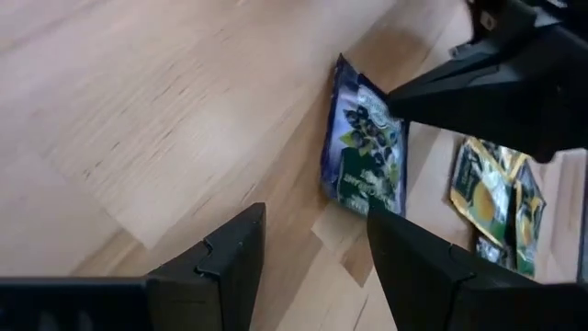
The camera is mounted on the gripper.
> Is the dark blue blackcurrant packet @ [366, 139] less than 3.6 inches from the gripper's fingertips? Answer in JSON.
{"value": true}
